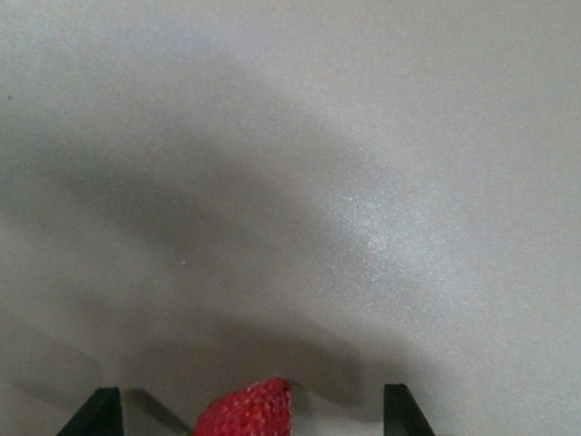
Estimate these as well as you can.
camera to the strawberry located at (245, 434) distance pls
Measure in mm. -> 124
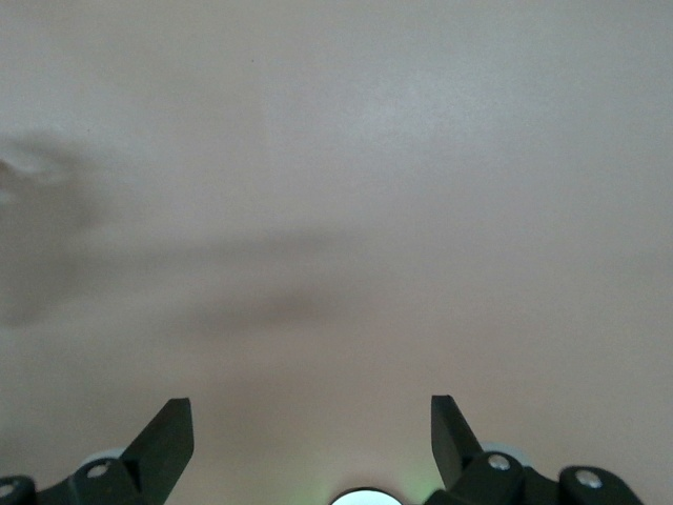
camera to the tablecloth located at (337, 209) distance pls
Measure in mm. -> 569
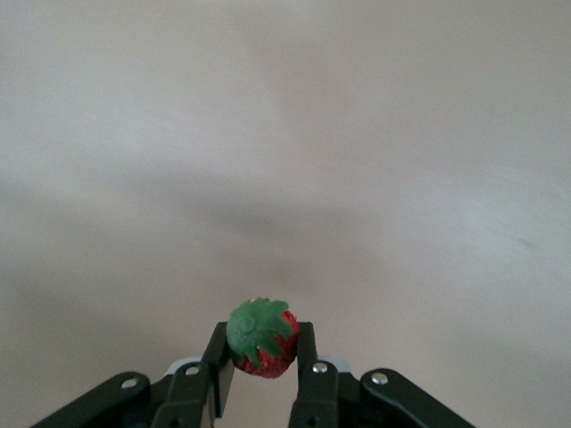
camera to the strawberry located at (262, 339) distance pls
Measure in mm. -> 135
